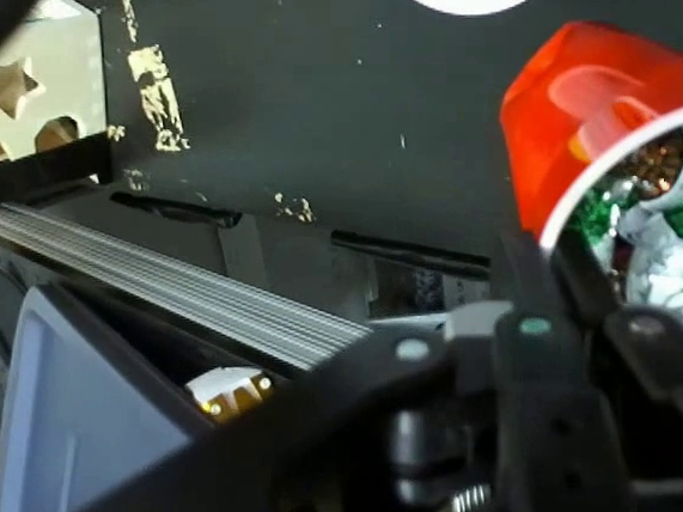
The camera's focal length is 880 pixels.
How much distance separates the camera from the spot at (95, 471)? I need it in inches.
I'd estimate 24.4 inches.
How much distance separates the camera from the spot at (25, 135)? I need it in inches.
I'd estimate 27.1 inches.
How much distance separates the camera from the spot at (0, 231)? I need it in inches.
I'd estimate 32.3 inches.
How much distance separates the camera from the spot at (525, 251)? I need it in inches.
I'd estimate 6.2 inches.
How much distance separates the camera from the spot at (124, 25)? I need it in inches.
I'd estimate 25.2 inches.
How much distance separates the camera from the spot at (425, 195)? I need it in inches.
I'd estimate 18.4 inches.
